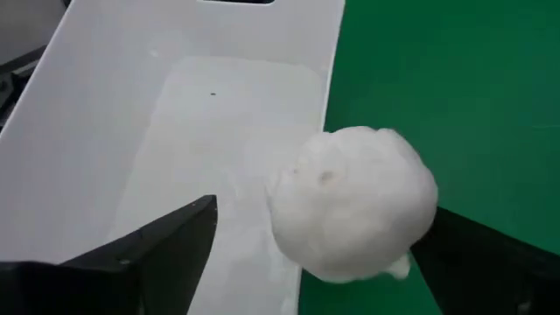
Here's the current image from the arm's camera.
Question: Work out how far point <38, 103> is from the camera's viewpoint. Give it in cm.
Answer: about 13.5 cm

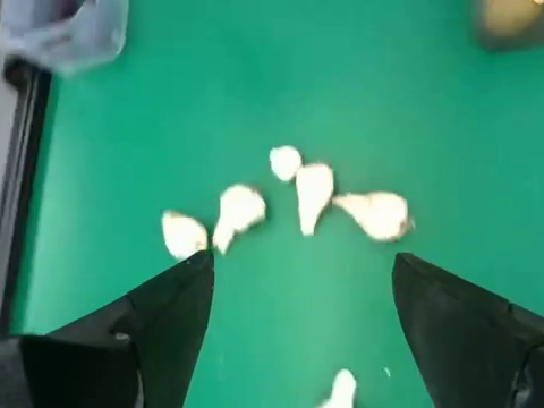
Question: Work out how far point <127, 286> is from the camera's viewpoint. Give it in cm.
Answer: about 40.4 cm

